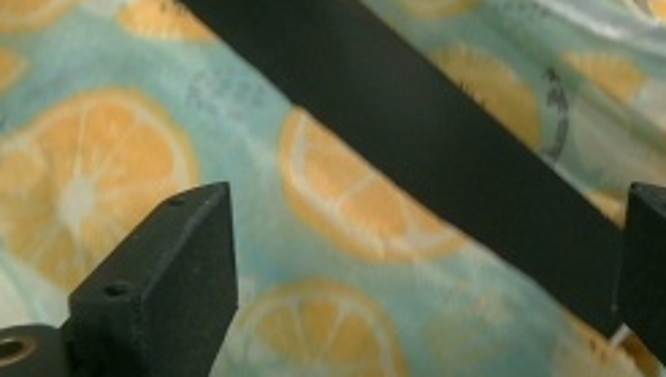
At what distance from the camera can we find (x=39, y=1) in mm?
159

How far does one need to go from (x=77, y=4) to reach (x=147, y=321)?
0.390 ft

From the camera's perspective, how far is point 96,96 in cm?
14.5

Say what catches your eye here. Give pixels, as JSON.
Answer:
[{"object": "cloth", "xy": [79, 183]}]

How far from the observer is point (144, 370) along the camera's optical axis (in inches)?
2.66

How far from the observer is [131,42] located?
0.494 ft

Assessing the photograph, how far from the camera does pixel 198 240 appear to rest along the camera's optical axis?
0.277 ft

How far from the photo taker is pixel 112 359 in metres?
0.07

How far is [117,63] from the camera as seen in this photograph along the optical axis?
0.487 feet

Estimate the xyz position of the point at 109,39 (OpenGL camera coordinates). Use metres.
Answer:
(-0.056, 0.037, -0.151)

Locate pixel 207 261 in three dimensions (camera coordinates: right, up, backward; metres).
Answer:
(-0.018, -0.011, -0.087)

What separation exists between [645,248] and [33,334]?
3.36 inches

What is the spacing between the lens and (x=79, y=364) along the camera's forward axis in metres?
0.07
